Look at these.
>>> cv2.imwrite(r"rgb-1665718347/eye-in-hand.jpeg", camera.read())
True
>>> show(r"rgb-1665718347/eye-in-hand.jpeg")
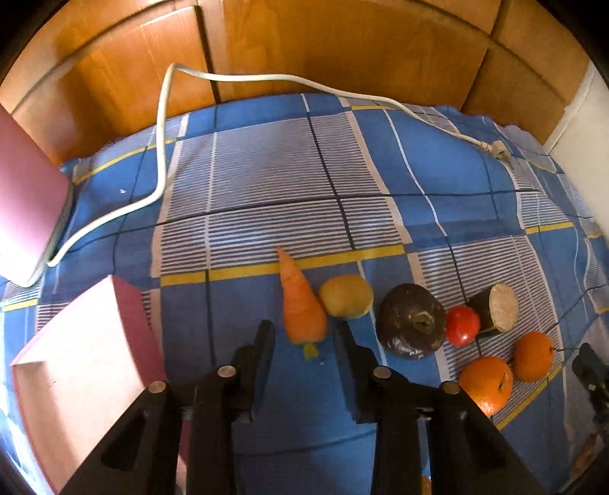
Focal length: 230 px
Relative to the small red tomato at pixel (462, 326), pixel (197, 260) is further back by 3 centimetres.
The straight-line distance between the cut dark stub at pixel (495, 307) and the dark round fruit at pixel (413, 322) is 6 centimetres.
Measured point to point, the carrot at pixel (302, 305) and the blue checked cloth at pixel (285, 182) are 9 centimetres apart.
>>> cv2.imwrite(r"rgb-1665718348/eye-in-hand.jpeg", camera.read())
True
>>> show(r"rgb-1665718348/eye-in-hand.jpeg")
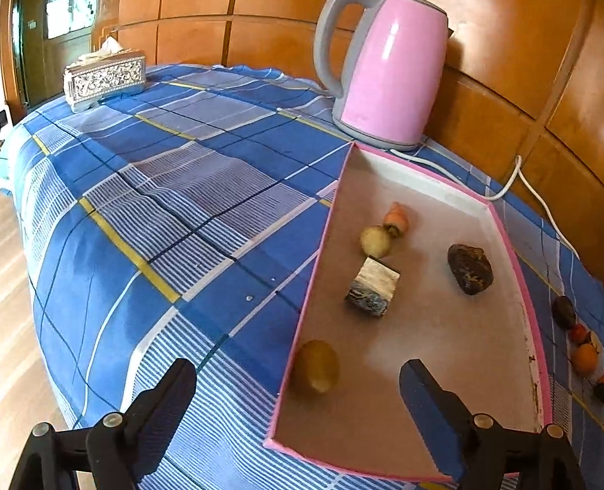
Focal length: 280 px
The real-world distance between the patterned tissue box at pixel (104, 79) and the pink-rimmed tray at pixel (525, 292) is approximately 69 centimetres.
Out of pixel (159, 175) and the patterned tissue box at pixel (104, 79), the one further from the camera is the patterned tissue box at pixel (104, 79).
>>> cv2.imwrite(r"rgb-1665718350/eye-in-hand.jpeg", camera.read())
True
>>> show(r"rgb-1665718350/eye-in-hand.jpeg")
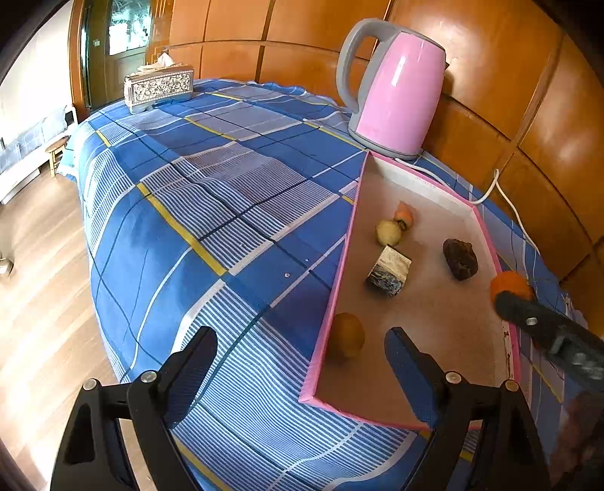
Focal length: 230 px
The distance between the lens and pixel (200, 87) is 49 centimetres.
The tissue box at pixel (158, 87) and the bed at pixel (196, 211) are 44 centimetres apart.
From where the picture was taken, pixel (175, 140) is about 27 centimetres away.
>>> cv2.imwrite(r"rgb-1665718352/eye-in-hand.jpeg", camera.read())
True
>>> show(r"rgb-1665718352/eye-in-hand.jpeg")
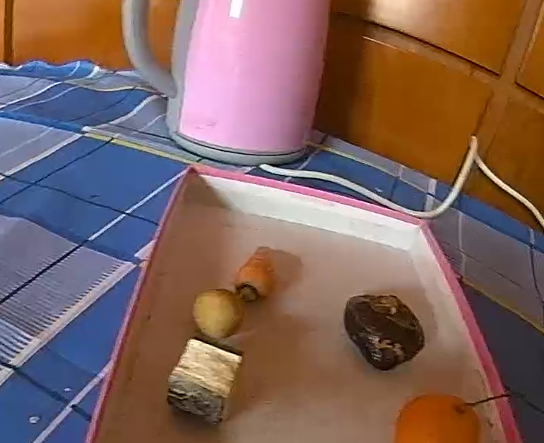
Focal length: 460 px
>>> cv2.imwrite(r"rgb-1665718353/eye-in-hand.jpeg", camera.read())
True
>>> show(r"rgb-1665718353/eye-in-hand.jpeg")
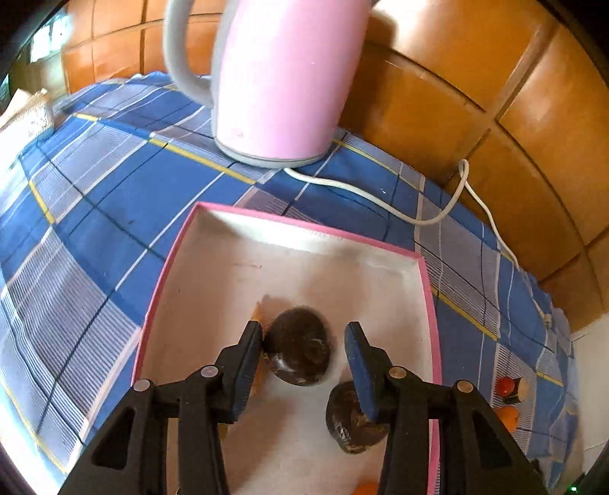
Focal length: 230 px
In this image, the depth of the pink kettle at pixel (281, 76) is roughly 14 centimetres.
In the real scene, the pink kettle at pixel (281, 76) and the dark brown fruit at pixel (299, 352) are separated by 20 centimetres, point to point.
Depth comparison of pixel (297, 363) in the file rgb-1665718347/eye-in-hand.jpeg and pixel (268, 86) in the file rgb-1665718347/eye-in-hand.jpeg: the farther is pixel (268, 86) in the file rgb-1665718347/eye-in-hand.jpeg.
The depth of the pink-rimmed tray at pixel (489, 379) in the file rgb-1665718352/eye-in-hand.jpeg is 22 centimetres.
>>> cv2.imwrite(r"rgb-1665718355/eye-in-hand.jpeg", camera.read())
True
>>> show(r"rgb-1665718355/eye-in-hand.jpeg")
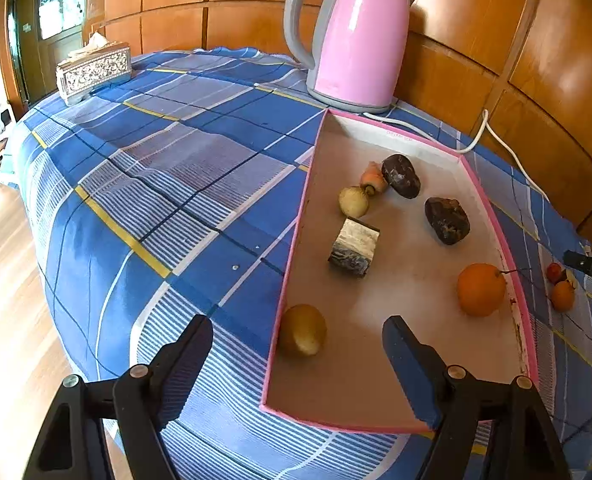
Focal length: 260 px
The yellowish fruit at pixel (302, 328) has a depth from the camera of 12 centimetres.
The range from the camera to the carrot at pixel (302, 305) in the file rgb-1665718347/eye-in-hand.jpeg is 11 centimetres.
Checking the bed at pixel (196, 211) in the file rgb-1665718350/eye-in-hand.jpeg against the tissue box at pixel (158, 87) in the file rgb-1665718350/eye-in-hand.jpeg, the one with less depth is the bed.
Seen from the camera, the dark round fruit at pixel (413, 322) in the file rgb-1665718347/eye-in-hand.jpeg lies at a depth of 11 centimetres.
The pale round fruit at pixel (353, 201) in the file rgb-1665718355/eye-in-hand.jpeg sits 18 centimetres from the camera.
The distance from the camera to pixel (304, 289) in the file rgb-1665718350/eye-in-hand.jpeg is 16 centimetres.
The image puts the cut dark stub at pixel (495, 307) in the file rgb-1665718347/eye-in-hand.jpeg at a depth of 11 centimetres.
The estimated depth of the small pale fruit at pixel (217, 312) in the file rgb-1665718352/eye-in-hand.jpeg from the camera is 21 centimetres.
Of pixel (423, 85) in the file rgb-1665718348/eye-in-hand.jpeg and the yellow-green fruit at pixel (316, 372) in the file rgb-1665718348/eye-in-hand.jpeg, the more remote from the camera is pixel (423, 85) in the file rgb-1665718348/eye-in-hand.jpeg.
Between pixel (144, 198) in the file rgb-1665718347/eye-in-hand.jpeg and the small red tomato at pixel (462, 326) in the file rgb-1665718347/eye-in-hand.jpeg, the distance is 24 centimetres.
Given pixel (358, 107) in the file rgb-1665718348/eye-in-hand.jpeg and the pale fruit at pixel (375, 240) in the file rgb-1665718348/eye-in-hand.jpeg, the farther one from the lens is pixel (358, 107) in the file rgb-1665718348/eye-in-hand.jpeg.
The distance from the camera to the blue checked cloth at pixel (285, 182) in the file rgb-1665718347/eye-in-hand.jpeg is 16 centimetres.
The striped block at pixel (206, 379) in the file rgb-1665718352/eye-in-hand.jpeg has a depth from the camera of 17 centimetres.
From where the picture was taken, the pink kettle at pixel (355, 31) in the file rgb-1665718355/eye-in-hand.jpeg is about 26 centimetres away.
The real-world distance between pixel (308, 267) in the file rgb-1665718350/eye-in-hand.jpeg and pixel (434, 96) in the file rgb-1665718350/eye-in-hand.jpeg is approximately 36 centimetres.
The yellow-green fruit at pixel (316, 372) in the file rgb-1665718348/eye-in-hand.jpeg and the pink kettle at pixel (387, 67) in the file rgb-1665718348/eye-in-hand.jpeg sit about 36 centimetres from each other.
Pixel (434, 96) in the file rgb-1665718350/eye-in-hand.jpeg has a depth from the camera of 26 centimetres.
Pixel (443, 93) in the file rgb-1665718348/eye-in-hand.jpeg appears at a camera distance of 43 centimetres.
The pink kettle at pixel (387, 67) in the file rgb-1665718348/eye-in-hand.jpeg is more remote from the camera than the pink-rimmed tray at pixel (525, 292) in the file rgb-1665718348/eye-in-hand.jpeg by 11 centimetres.
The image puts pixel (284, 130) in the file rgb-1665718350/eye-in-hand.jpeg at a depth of 33 centimetres.
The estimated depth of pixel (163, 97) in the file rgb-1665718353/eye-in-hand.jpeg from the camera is 27 centimetres.
